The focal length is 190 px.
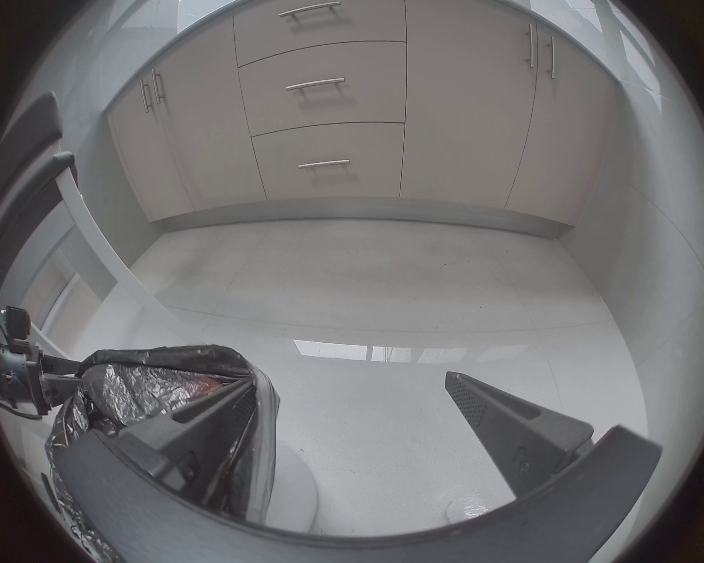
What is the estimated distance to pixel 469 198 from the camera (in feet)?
1.720

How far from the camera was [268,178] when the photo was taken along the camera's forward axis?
546 mm

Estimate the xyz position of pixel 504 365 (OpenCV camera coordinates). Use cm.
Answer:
(30.5, 16.7, 29.8)

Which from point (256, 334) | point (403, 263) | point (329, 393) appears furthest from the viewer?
point (403, 263)

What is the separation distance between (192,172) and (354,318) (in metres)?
0.784

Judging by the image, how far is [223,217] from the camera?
0.722 metres

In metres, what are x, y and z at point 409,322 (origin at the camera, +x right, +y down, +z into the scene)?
(0.122, 0.085, 0.386)

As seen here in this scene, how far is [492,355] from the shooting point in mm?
316

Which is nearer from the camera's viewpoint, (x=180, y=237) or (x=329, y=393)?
(x=329, y=393)

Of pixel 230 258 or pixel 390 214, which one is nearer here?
pixel 230 258

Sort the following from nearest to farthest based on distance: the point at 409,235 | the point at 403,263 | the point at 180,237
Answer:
1. the point at 403,263
2. the point at 409,235
3. the point at 180,237

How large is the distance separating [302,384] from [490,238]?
0.756 meters

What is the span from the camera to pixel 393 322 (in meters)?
0.389

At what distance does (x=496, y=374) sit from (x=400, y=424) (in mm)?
210

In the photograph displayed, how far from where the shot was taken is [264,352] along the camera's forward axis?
348mm

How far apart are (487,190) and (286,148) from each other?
637mm

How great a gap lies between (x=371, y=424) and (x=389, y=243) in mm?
482

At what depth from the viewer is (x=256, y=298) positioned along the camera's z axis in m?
0.448

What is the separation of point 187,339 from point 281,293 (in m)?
0.269

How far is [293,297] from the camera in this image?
0.447m

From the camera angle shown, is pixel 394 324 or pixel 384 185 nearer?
pixel 394 324

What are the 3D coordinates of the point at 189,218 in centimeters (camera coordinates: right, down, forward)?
(-79.7, -31.1, 71.8)

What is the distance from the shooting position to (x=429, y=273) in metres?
0.485
